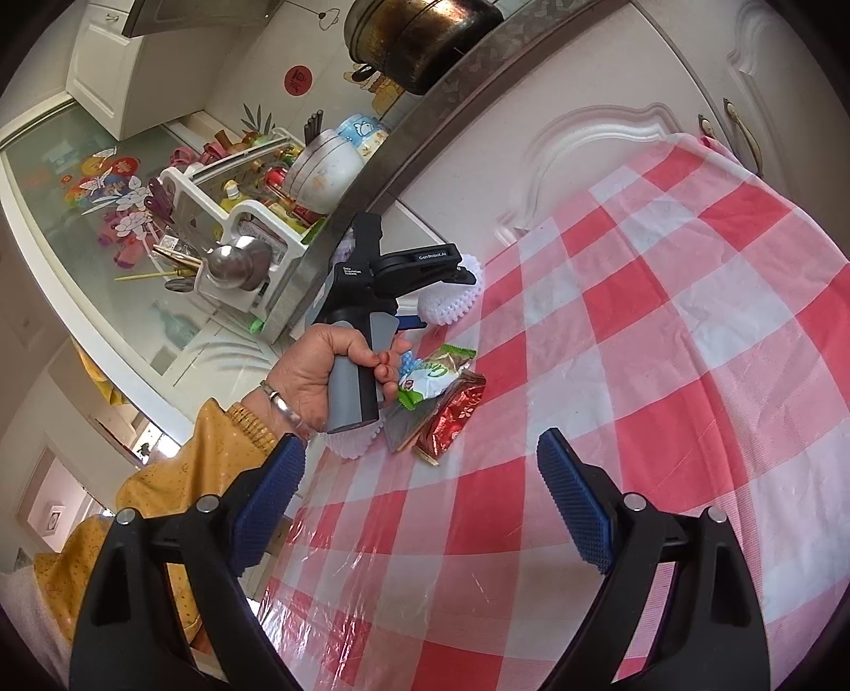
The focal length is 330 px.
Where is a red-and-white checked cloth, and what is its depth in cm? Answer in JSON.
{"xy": [671, 322], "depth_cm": 13.7}
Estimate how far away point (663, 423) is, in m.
0.11
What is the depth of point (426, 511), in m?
0.21
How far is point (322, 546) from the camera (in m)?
0.28
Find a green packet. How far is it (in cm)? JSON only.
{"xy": [435, 372], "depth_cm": 28.0}
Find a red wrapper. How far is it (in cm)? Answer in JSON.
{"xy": [447, 423], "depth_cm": 23.4}
